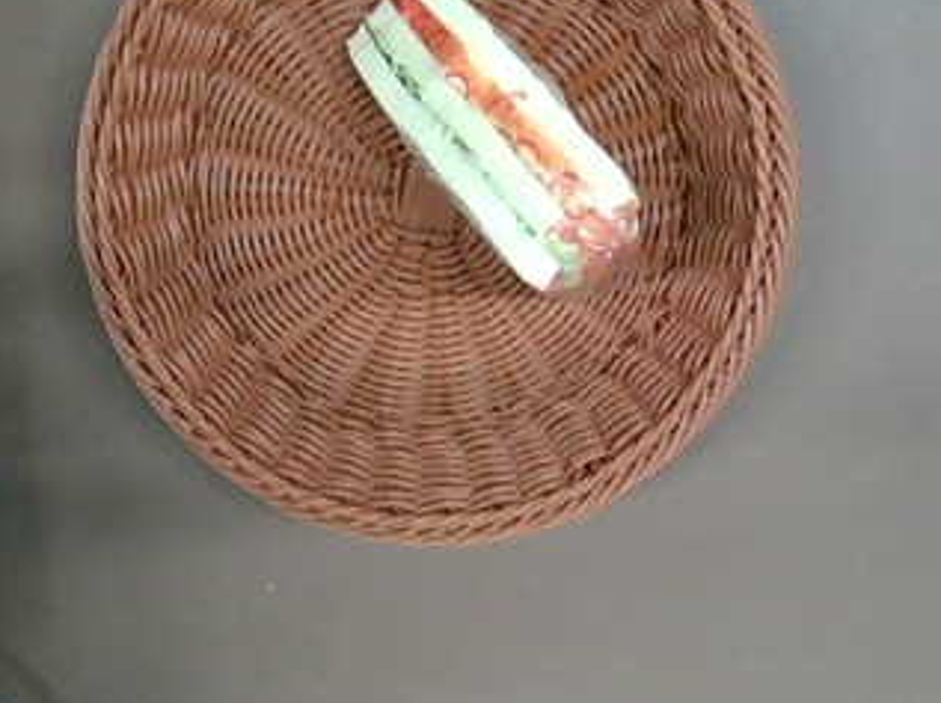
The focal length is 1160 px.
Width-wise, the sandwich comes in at 0.051 m.
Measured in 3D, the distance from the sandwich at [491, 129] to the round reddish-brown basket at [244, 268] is 0.151 m.
